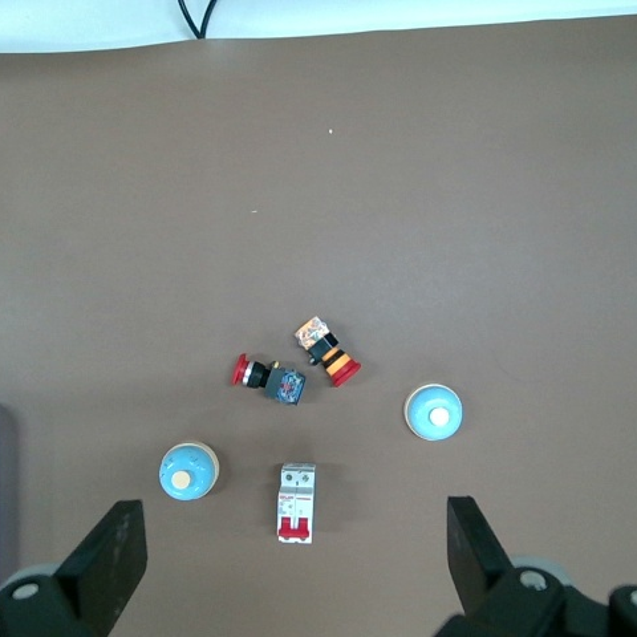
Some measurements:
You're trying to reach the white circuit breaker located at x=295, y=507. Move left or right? The white circuit breaker located at x=295, y=507 is positioned to the gripper's left.
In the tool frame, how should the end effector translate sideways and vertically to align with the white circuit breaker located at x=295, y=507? To center the white circuit breaker located at x=295, y=507 on the tool axis, the gripper moves 0.8in to the left and 6.8in down.
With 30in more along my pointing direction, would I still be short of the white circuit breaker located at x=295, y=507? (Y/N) N.
